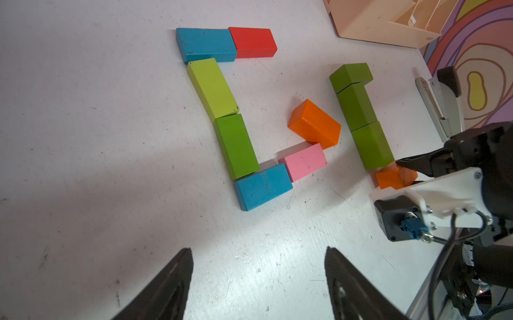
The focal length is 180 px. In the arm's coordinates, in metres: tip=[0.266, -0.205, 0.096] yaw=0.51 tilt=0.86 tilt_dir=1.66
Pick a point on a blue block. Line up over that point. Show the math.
Blue block: at (262, 185)
Spot straight below the gripper: (218, 240)
Gap right in the image: about 0.039 m
Gap up in the image: about 0.048 m
Image right, in the arm's axes = (cos(yaw), sin(yaw)) = (cos(0.51), sin(0.51)) = (0.873, 0.488)
Image up, in the arm's axes = (-sin(yaw), cos(yaw)) = (-0.488, 0.873)
Move = gap right * image right + gap up * image up = 0.039 * (0.873, 0.488) + 0.048 * (-0.488, 0.873) = (0.011, 0.061) m
Goal = tip + move = (0.266, -0.205) + (0.011, 0.061) = (0.277, -0.144) m
Distance to move = sqrt(0.011^2 + 0.061^2) = 0.062 m
Lined up before the move (within 0.02 m)? 0.062 >= 0.02, so no
